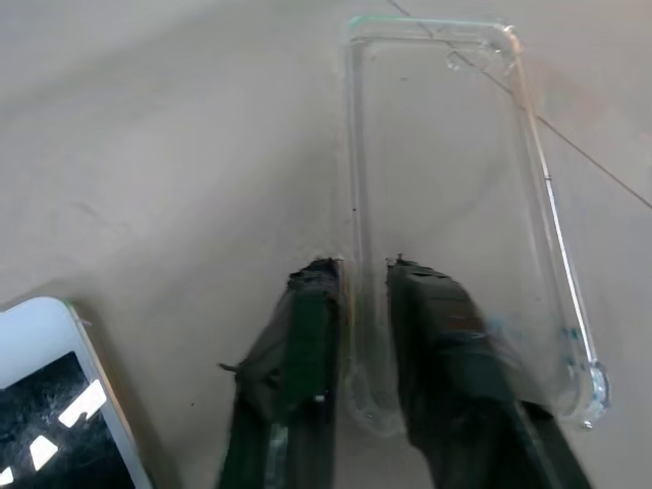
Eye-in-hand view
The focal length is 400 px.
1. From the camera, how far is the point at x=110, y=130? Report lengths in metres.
0.122 m
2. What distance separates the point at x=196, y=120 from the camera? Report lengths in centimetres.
12.5 cm
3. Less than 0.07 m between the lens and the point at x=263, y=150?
no
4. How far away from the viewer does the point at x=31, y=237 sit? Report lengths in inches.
4.2 in
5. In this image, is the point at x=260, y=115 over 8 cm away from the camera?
yes
